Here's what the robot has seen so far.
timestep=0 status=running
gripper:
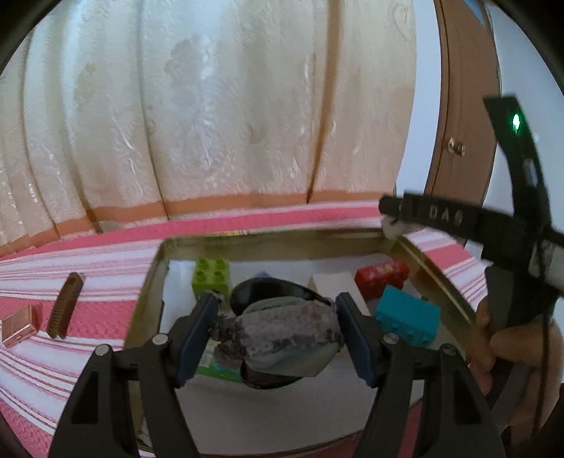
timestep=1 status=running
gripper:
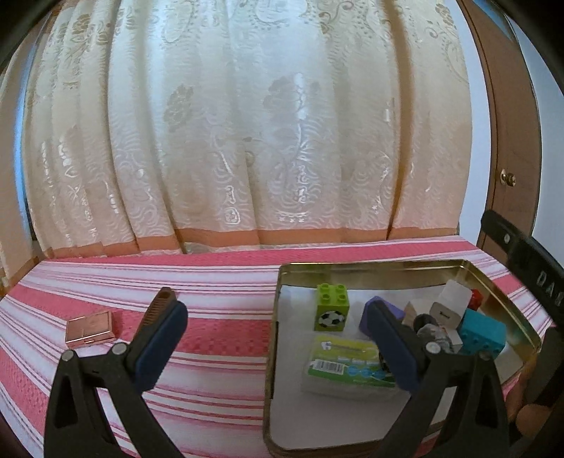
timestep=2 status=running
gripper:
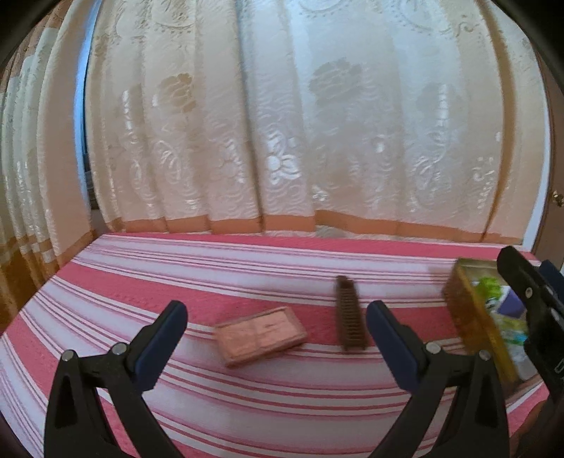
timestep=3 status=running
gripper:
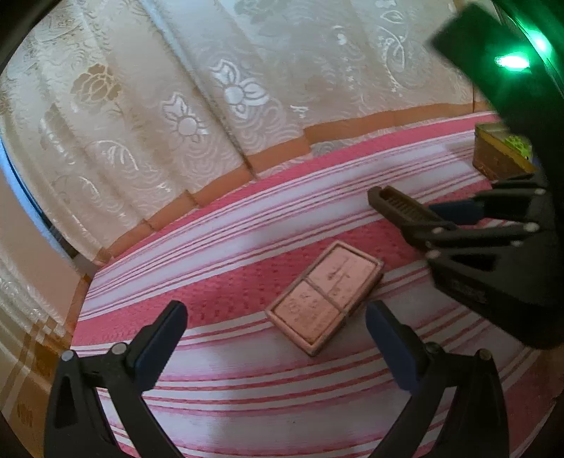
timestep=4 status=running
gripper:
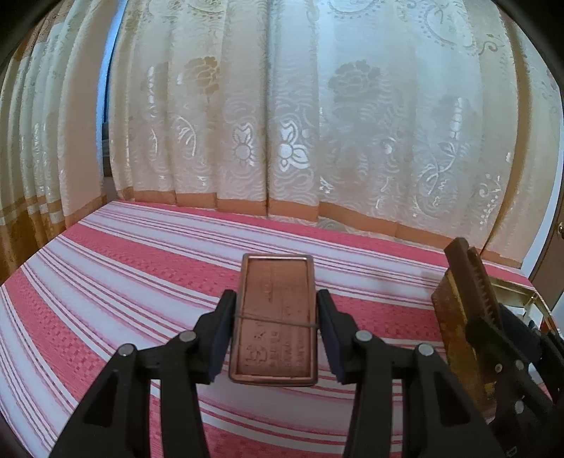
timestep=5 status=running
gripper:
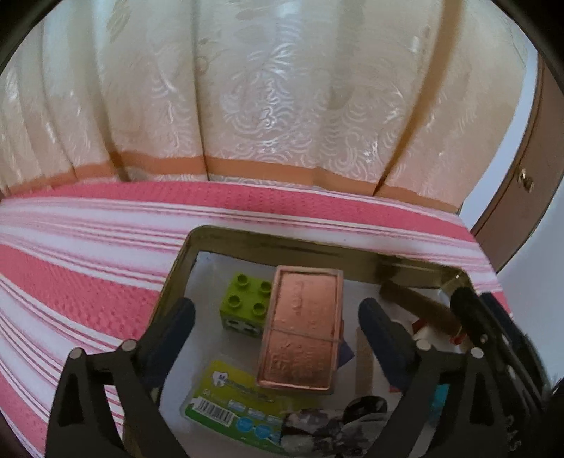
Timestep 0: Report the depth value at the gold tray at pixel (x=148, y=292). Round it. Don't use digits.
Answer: fifteen centimetres
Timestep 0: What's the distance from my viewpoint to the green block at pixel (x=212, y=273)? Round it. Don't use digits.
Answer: eighteen centimetres
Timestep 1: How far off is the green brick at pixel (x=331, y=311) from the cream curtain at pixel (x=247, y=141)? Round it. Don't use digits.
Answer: twenty-eight centimetres
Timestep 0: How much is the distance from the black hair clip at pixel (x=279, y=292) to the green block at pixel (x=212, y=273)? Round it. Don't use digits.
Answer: ten centimetres
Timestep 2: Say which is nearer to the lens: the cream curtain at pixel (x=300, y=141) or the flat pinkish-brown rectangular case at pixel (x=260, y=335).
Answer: the flat pinkish-brown rectangular case
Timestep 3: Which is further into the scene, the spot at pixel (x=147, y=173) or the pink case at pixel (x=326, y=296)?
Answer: the spot at pixel (x=147, y=173)
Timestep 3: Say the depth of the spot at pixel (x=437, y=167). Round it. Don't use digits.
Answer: nineteen centimetres
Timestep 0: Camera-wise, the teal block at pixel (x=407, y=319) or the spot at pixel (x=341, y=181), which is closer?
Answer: the teal block at pixel (x=407, y=319)
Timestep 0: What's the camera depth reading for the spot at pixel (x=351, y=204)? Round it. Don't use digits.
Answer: forty-four centimetres
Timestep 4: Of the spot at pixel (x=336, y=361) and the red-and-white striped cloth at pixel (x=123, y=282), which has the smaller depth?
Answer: the spot at pixel (x=336, y=361)
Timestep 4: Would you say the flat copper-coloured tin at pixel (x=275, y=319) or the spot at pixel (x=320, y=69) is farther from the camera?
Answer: the spot at pixel (x=320, y=69)
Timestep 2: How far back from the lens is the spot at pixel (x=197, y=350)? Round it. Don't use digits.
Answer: seventeen centimetres
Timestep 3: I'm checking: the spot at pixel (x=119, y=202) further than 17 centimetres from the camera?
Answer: yep
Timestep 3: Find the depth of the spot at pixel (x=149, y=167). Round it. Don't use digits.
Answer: twenty-six centimetres
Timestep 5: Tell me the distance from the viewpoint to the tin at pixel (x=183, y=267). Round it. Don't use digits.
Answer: fifteen centimetres
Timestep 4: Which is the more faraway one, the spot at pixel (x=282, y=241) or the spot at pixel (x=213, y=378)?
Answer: the spot at pixel (x=282, y=241)
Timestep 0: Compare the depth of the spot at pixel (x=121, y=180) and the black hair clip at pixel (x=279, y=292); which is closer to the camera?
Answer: the black hair clip at pixel (x=279, y=292)
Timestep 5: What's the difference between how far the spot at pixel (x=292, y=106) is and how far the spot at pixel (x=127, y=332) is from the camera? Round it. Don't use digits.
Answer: eight centimetres
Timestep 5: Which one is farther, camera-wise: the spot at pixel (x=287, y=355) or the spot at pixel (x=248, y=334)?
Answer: the spot at pixel (x=248, y=334)
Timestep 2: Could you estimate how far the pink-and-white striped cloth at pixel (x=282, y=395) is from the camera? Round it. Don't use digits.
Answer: fourteen centimetres
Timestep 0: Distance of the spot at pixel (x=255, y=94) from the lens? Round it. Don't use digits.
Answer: twenty-eight centimetres
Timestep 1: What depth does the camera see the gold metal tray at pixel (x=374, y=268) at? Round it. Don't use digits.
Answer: twenty-five centimetres
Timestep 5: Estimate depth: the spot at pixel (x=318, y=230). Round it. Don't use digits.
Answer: twenty-six centimetres
